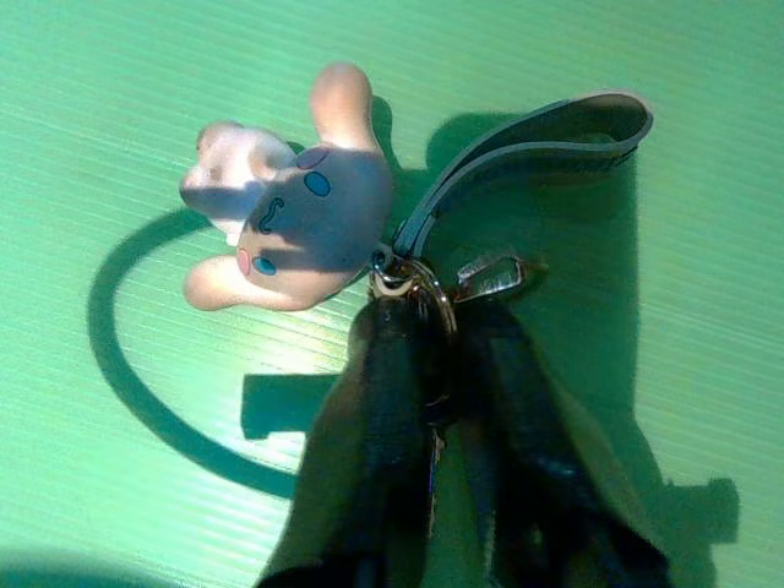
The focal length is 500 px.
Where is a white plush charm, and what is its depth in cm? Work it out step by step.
Pixel: (289, 222)
Endpoints: (180, 195), (391, 182)
Apparent size = sqrt((391 - 180)**2 + (195 - 182)**2) = 211 px
Real size ~ 4.3 cm
Depth = focal length * real size / apparent size = 500 * 4.3 / 211 = 10.2 cm
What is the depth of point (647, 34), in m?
0.112
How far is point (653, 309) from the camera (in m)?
0.102
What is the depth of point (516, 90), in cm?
10.5
